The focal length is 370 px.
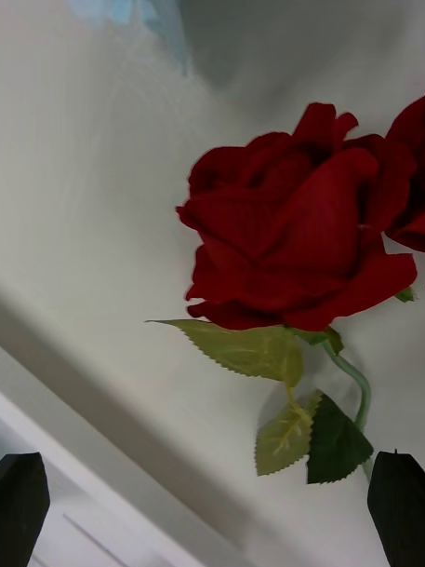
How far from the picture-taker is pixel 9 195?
19.8 centimetres

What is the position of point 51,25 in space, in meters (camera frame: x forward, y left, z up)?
(0.175, 0.078, 0.125)

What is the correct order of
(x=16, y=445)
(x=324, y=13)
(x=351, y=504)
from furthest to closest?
(x=16, y=445) > (x=351, y=504) > (x=324, y=13)

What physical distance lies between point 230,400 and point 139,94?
16.3 centimetres

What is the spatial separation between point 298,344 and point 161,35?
160mm

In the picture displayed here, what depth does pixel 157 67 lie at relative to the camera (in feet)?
0.56

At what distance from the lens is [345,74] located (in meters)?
0.16

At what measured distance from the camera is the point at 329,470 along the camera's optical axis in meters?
0.13

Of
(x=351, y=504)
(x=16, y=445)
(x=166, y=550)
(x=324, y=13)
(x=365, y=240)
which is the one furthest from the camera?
(x=16, y=445)

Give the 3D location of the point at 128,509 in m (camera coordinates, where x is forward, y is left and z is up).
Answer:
(0.175, 0.041, -0.110)

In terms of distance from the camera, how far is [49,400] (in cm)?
19.1

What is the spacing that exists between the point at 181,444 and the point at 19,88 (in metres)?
0.21

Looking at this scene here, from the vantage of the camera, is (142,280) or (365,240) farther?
(142,280)

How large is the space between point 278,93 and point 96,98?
0.290ft

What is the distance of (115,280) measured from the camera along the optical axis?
0.20m

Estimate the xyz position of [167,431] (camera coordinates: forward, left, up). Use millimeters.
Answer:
(211, 26, -86)

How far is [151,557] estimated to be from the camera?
8.69 inches

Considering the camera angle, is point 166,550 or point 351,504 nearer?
point 166,550

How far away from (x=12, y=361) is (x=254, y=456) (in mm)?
142

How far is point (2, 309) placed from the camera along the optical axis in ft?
0.70

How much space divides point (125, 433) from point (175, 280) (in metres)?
0.10

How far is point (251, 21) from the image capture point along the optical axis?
0.16 meters
